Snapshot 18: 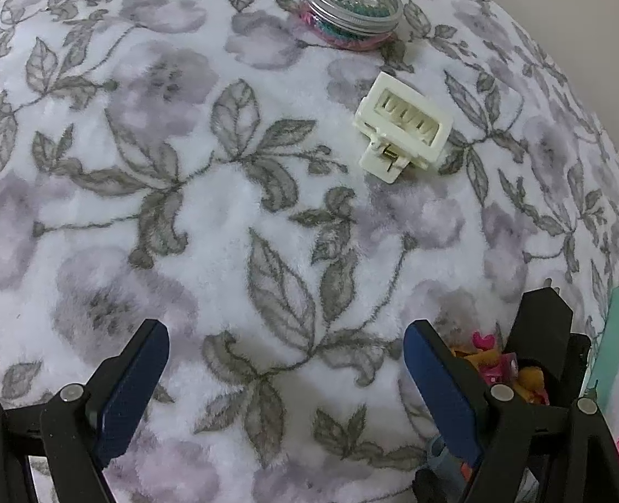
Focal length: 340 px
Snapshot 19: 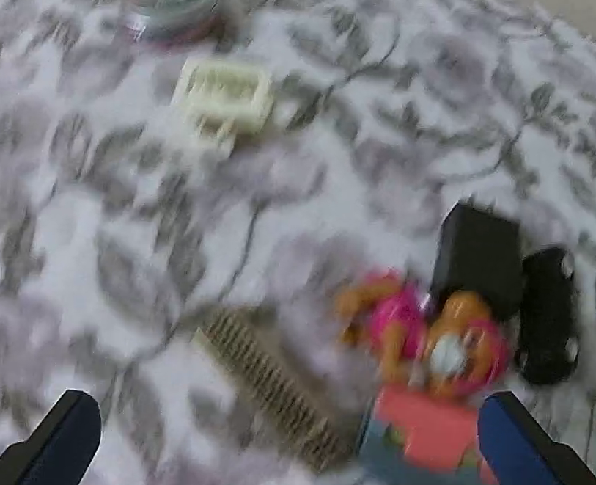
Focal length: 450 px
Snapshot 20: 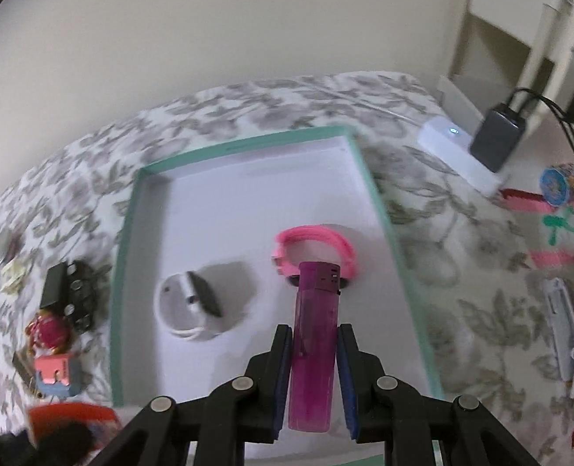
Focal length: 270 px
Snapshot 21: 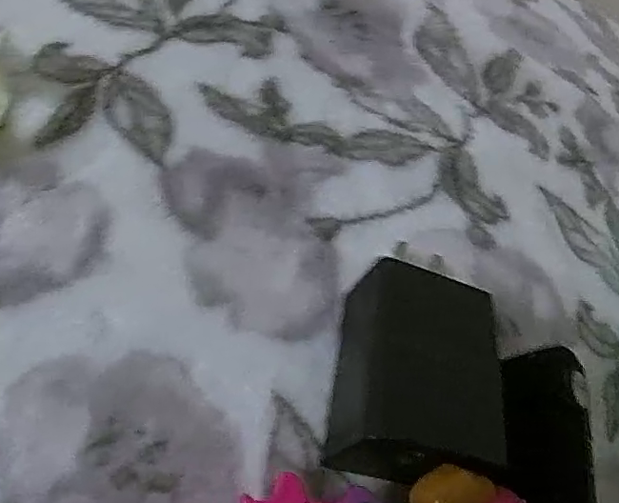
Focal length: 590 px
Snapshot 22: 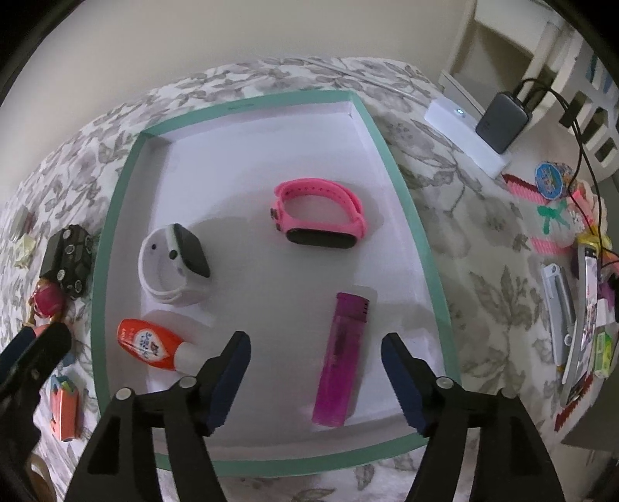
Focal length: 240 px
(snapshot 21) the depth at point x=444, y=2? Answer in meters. 0.277 m.
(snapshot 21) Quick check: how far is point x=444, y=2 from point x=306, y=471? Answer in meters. 0.241 m.
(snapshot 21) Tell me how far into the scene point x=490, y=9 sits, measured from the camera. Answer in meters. 0.292 m.
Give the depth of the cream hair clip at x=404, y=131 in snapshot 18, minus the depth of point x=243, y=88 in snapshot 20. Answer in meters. -0.226 m.
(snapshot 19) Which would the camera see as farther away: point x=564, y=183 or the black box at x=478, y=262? Point x=564, y=183.
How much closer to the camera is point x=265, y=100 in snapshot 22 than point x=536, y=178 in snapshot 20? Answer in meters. 0.070 m.
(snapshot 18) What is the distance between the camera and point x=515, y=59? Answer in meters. 0.254 m.
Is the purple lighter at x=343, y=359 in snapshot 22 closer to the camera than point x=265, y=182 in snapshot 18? Yes.
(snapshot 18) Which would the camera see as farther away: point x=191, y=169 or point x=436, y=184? Point x=436, y=184.
